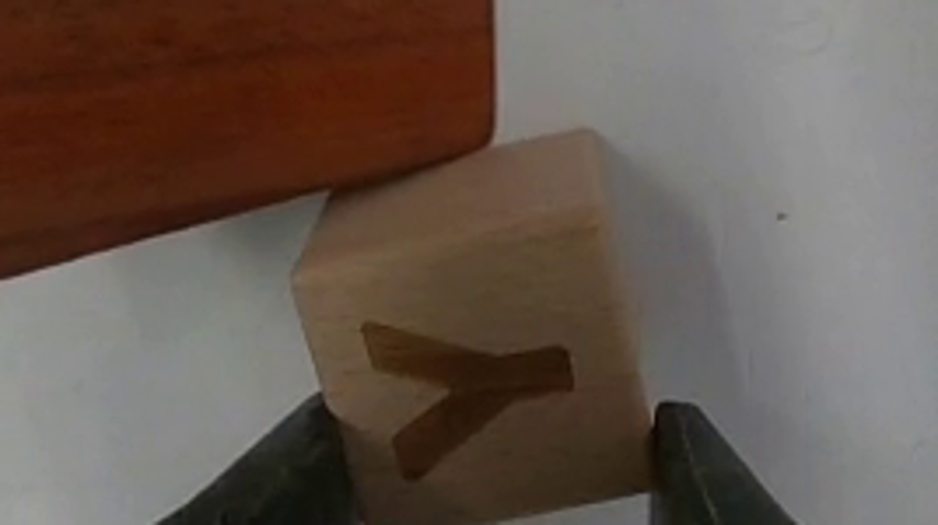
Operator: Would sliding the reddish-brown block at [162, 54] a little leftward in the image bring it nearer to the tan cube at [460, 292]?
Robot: No.
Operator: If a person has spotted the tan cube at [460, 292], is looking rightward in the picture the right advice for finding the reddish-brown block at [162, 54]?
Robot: No.
